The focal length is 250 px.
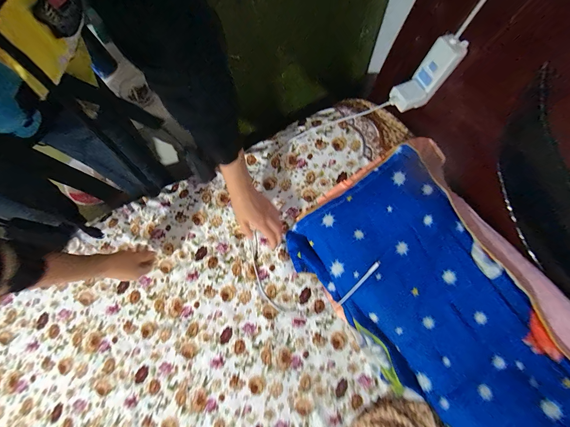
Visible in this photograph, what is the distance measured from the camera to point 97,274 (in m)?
0.447

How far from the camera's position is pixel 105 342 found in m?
0.575

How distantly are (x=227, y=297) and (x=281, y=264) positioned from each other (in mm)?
143

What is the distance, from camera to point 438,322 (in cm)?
49.6

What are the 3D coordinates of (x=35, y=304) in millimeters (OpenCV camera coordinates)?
(-587, 214, 595)

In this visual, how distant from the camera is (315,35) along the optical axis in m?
0.771

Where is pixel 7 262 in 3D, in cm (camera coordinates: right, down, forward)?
(-36.7, 6.4, 33.5)

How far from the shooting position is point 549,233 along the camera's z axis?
459mm

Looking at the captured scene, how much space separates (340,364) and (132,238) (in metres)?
0.565

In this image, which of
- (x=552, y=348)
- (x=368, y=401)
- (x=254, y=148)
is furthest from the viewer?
(x=254, y=148)

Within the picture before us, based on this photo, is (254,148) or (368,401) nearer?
(368,401)

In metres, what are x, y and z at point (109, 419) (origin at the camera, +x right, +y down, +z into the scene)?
(-0.366, 0.432, 0.530)

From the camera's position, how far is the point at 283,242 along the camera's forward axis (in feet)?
1.968

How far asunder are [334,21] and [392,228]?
24.81 inches

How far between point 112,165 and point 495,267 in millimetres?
825

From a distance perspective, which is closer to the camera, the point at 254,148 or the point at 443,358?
the point at 443,358

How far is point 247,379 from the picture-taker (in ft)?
1.779

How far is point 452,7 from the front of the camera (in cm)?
44.5

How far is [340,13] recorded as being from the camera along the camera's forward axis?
2.366 feet

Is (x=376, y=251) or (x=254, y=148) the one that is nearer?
(x=376, y=251)

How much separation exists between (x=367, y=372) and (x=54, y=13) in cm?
69.3

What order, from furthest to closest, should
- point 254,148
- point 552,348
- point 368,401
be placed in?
point 254,148 > point 368,401 > point 552,348
